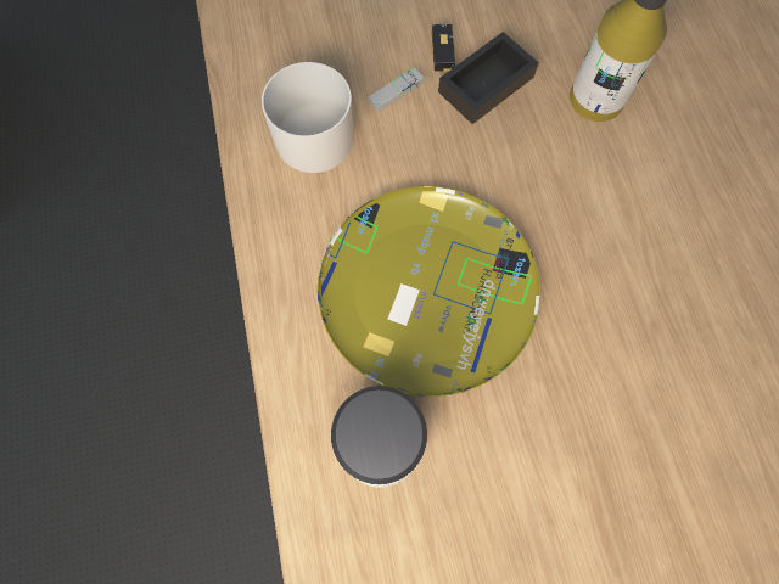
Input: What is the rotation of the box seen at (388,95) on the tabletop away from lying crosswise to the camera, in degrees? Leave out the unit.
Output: 38
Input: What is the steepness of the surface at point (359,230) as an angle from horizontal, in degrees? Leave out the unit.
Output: 21
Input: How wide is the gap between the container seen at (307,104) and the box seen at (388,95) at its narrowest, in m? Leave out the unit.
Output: 0.033
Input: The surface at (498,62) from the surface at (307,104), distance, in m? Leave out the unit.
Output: 0.225
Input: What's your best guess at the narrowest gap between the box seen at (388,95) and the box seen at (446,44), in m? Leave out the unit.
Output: 0.019
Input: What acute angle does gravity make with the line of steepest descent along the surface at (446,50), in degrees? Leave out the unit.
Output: 90
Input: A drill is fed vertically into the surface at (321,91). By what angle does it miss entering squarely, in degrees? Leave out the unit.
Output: 89
